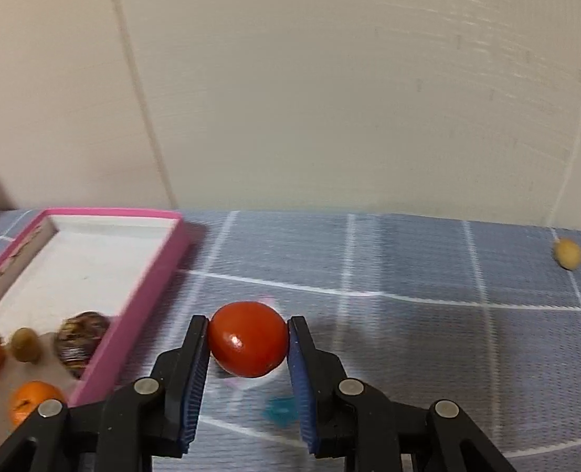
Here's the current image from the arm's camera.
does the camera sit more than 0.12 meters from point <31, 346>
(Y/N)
Y
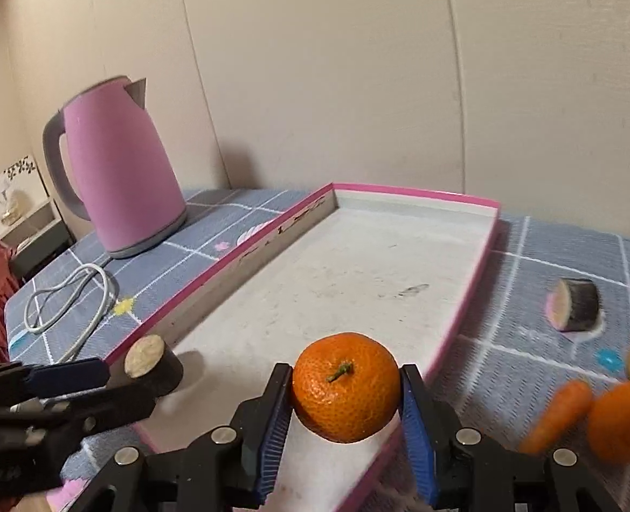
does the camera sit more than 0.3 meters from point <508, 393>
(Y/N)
N
